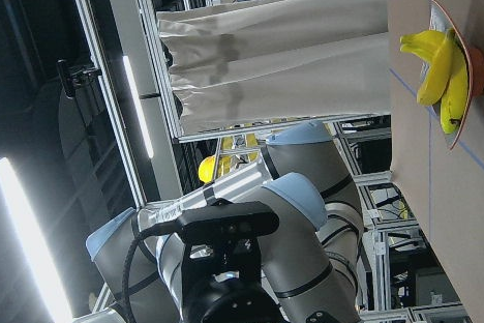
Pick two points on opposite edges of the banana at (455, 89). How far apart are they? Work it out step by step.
True size ~ 14.8 cm
Opposite edges: (448, 134), (461, 52)
Apparent size = sqrt((461 - 448)**2 + (134 - 52)**2) = 83 px
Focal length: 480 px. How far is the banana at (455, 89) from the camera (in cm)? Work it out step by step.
Distance = focal length * true size / apparent size = 480 * 14.8 / 83 = 85.6 cm
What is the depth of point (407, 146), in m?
1.465
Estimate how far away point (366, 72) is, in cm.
197.6
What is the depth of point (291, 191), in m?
0.489
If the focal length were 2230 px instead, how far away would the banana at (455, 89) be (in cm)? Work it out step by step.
Distance = focal length * true size / apparent size = 2230 * 14.8 / 83 = 397.6 cm
